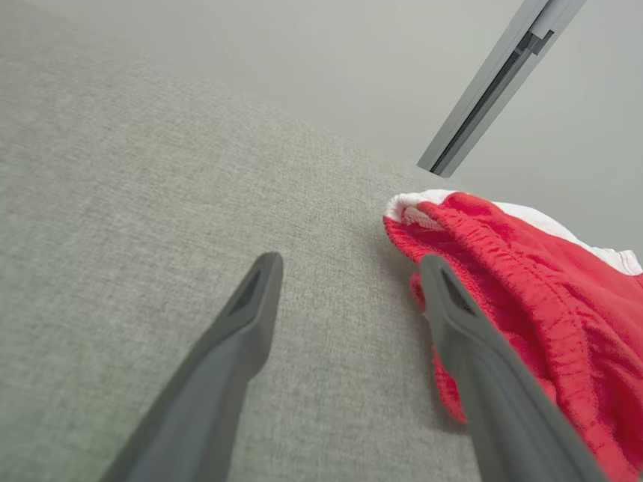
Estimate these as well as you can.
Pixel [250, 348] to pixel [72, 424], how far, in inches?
~2 inches.
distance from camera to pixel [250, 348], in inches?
~3 inches.
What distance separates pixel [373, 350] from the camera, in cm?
~14 centimetres.
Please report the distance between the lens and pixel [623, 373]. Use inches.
~5 inches.
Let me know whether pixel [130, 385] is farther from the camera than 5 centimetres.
Yes.
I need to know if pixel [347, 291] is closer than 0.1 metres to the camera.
No.
